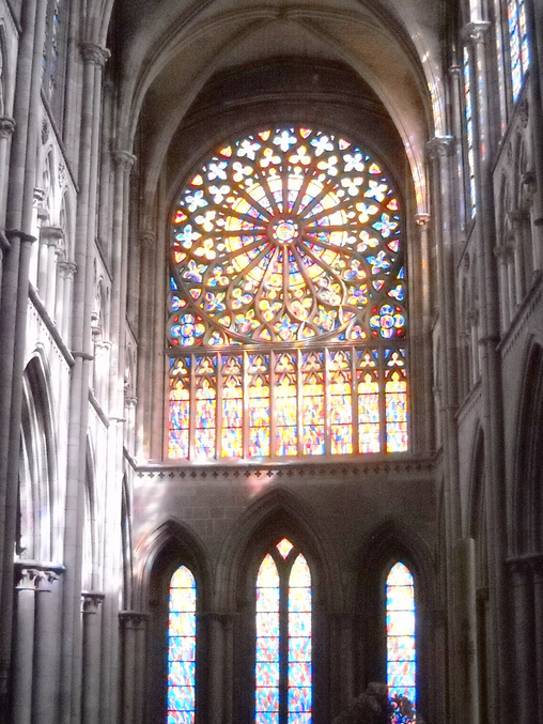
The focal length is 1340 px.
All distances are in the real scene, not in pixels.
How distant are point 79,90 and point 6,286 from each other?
5710 mm

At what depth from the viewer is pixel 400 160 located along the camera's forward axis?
26.3 metres

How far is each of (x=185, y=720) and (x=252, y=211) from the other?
9751 mm

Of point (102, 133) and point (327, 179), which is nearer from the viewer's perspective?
point (102, 133)

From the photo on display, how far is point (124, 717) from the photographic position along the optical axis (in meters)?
22.2

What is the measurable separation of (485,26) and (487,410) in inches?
205

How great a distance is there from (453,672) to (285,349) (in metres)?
20.8

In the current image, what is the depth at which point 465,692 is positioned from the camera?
14.3 feet

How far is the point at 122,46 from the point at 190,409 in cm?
695

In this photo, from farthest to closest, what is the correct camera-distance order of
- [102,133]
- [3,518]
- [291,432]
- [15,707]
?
[291,432] > [102,133] > [15,707] > [3,518]

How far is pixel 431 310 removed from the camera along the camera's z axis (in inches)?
962

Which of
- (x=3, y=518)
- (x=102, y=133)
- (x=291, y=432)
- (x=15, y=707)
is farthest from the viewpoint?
(x=291, y=432)

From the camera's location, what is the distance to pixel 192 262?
26400mm

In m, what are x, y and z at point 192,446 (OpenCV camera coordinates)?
(-1.46, 1.57, 25.03)

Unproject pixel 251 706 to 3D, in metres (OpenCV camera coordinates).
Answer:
(-0.35, 5.98, 23.72)

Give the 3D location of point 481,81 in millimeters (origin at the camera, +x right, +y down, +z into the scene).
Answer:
(2854, -3801, 18067)

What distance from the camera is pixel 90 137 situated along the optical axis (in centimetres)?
1859

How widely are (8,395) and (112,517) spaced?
8301mm

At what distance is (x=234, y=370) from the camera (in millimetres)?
25451

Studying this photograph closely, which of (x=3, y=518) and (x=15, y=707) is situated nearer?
(x=3, y=518)

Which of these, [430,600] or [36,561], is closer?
[36,561]

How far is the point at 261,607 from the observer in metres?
24.3

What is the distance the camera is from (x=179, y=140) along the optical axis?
1058 inches
